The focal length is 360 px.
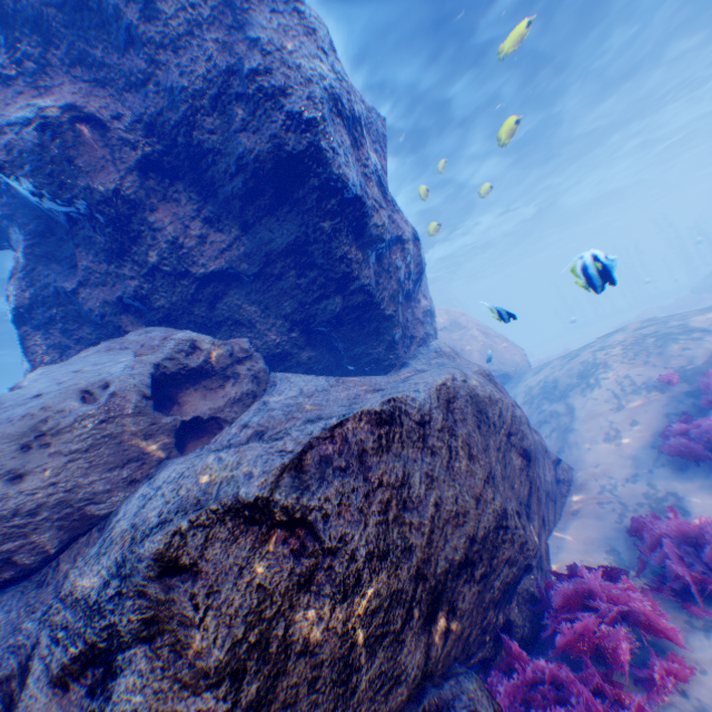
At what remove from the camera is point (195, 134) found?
15.5 ft

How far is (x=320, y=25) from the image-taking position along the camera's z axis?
205 inches

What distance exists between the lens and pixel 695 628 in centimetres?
363

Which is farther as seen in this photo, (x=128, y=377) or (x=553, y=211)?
(x=553, y=211)

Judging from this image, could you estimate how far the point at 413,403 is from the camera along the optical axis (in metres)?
3.21

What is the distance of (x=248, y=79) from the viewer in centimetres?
445

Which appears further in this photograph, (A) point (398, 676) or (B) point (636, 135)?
(B) point (636, 135)

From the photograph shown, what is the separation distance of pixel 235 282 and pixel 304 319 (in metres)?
1.27

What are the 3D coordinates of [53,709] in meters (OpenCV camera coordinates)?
(-1.49, 1.74, 1.76)

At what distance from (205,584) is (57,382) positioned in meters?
3.30

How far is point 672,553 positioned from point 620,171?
4027cm

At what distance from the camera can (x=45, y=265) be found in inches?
202

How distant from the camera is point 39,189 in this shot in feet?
14.2

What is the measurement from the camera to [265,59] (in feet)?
14.8

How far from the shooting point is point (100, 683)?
1.73 metres

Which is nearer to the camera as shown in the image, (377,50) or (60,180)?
(60,180)

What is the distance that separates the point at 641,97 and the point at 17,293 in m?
30.2

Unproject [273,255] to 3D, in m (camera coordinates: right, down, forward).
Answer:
(-1.30, -1.57, 5.56)

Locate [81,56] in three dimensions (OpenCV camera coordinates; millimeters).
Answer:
(-3439, -3760, 4465)

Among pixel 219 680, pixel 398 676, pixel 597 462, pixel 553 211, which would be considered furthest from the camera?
pixel 553 211

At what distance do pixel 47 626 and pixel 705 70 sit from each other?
3467 centimetres

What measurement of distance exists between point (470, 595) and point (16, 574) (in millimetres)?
3725

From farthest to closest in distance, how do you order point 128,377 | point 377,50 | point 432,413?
point 377,50 → point 128,377 → point 432,413
